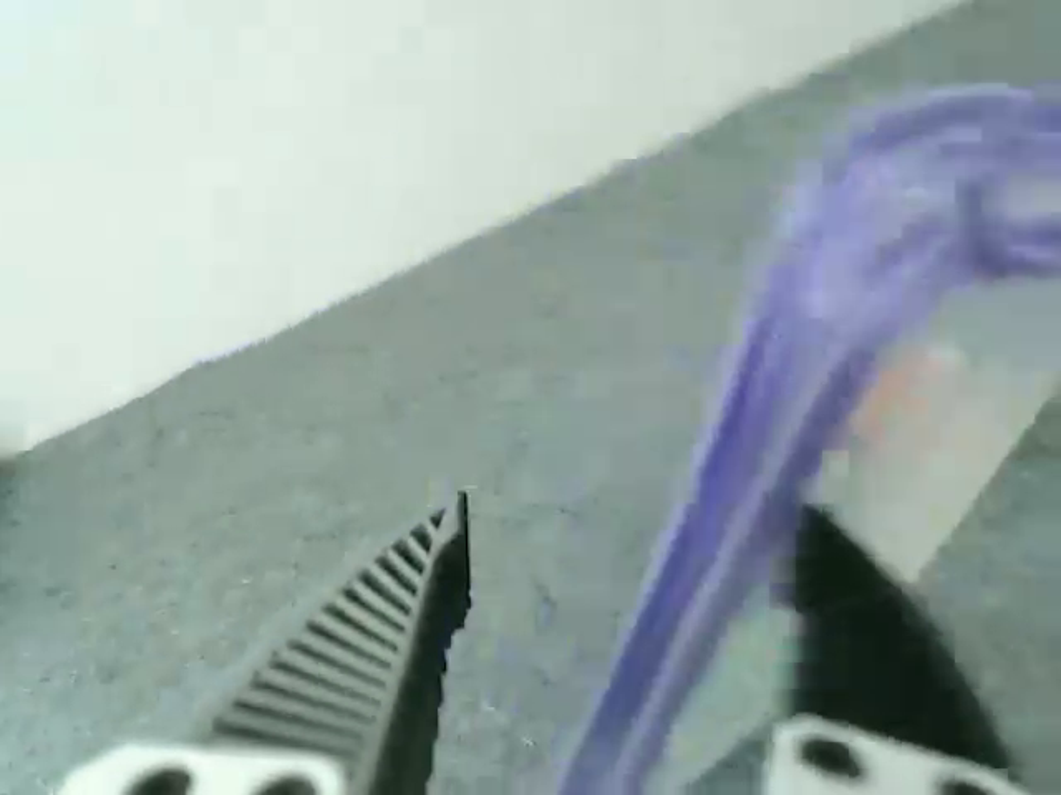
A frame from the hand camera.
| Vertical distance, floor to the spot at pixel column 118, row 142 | 5.7 inches |
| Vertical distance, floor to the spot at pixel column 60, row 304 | 3.1 inches |
